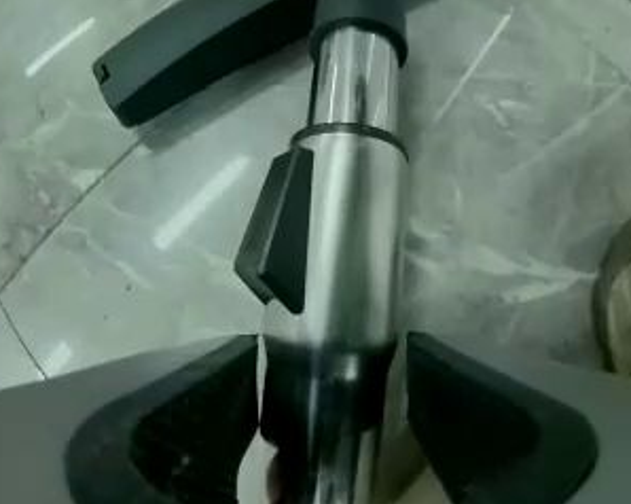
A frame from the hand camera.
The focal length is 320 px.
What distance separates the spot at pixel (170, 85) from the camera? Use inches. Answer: 5.4 in
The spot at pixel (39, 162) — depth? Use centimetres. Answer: 14.9 cm
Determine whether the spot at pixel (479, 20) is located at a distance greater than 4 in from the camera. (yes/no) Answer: yes
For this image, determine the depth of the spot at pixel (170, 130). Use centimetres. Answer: 15.6 cm
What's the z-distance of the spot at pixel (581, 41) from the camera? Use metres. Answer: 0.174 m
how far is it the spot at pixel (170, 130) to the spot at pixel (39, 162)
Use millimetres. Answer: 83 mm
